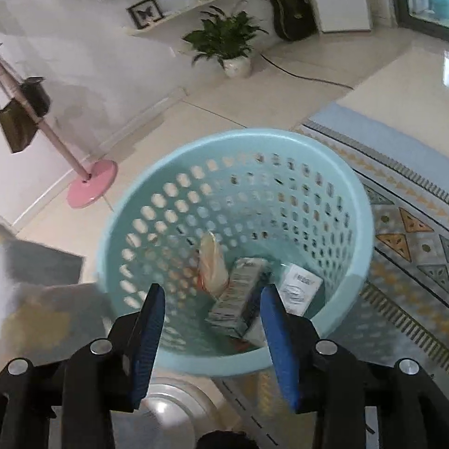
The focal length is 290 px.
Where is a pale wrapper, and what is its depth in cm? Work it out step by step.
Pixel: (213, 262)
Opposite edges: (213, 234), (213, 297)
Apparent size = 297 - 234 = 63 px
Real size ~ 9.4 cm
Depth = focal length * real size / apparent size = 290 * 9.4 / 63 = 43.3 cm
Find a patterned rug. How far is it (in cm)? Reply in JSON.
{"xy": [443, 248], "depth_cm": 39.1}
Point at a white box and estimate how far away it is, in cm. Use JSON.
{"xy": [302, 285], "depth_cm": 40.8}
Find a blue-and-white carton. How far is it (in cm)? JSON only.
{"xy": [239, 295], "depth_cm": 41.2}
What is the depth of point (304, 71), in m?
1.61
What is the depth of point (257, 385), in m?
0.39
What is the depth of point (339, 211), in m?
0.27
